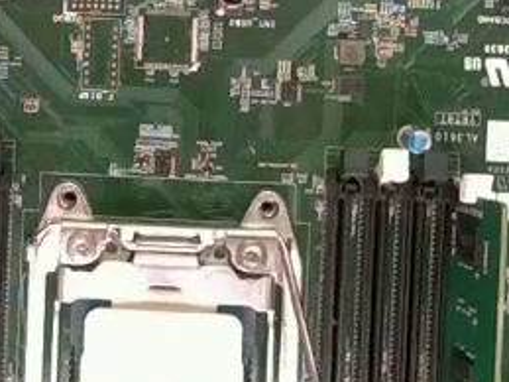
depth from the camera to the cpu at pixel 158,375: 21.4 cm
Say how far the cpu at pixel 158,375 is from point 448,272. 8.3 cm
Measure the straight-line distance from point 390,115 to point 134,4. 7.7 cm
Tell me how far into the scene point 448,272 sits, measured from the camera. 22.4 cm
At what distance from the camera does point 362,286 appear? 22.4 cm
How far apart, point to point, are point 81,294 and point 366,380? 8.2 cm
